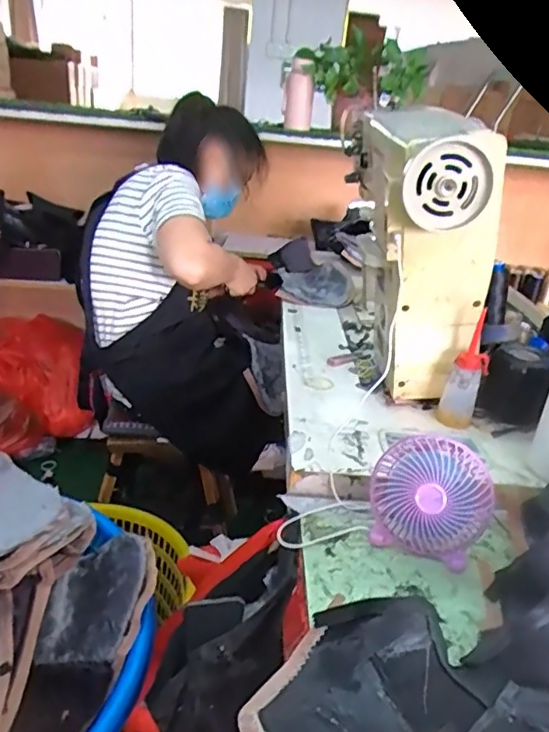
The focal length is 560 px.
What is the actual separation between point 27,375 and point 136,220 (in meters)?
0.966

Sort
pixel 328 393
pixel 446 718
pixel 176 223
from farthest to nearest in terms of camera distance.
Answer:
pixel 176 223, pixel 328 393, pixel 446 718

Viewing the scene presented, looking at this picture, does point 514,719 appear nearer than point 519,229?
Yes

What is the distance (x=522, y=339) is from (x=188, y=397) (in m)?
0.692

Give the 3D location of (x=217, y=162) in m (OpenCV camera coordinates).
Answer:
(-0.128, -0.458, 1.242)

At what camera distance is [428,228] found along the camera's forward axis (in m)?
0.726

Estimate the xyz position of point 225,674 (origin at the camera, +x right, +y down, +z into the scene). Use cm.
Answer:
(-5.3, 32.8, 60.0)

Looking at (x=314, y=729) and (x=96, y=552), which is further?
(x=96, y=552)

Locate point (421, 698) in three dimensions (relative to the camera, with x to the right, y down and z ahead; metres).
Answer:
(0.115, 0.261, 0.441)

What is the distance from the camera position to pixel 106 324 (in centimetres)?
116.0

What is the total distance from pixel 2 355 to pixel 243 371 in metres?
0.991

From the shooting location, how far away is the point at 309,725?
0.431 metres

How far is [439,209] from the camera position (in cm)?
71.2

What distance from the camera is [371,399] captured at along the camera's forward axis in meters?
0.895

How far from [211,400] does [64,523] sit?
0.608 metres

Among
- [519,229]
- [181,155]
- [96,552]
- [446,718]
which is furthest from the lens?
[519,229]

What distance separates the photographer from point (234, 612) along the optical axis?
675 mm

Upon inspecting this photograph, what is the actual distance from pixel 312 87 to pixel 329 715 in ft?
5.599

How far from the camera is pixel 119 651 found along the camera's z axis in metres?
0.678

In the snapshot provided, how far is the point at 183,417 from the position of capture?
4.128 ft

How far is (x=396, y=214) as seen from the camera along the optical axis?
29.11 inches

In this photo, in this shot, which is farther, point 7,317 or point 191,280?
point 7,317

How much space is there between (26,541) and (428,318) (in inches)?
23.97
